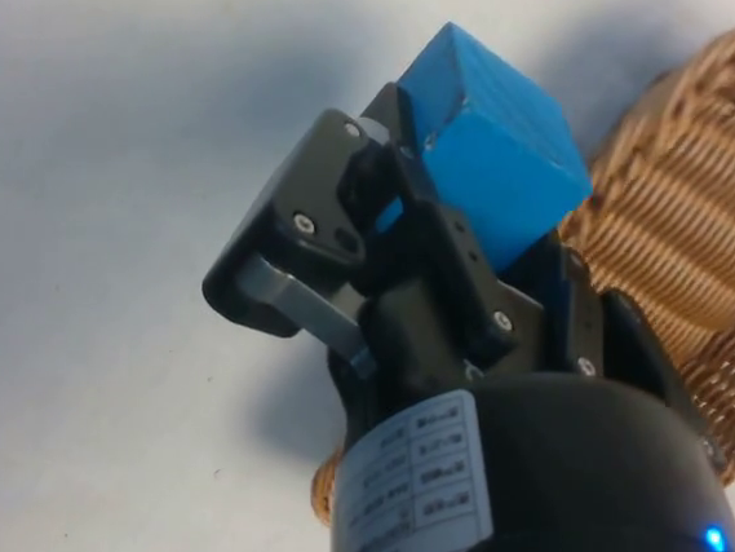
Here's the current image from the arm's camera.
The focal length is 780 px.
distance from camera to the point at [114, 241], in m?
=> 0.350m
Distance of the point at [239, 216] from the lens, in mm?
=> 351mm
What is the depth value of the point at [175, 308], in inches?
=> 14.8in
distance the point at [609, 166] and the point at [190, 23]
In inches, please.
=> 6.5in
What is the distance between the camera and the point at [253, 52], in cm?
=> 31.0cm
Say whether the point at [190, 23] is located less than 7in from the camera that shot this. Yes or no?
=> no
